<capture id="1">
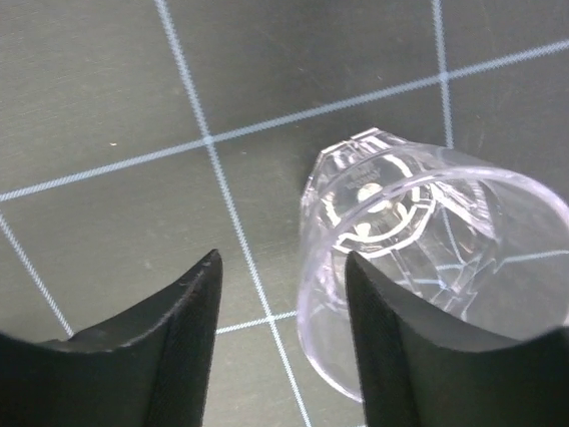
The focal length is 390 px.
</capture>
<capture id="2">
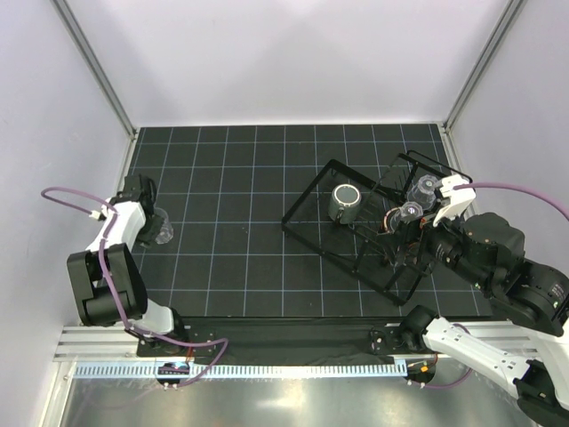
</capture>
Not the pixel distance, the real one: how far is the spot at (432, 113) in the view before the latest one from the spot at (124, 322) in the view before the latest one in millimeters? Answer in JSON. {"estimate_mm": 156}
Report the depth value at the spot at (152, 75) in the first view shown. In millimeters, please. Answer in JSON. {"estimate_mm": 167}
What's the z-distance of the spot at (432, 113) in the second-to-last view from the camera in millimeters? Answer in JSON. {"estimate_mm": 180}
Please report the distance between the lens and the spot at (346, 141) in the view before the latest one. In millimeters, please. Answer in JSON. {"estimate_mm": 182}
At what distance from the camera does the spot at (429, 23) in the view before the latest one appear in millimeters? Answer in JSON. {"estimate_mm": 165}
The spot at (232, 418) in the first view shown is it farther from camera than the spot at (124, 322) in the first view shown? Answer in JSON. {"estimate": true}
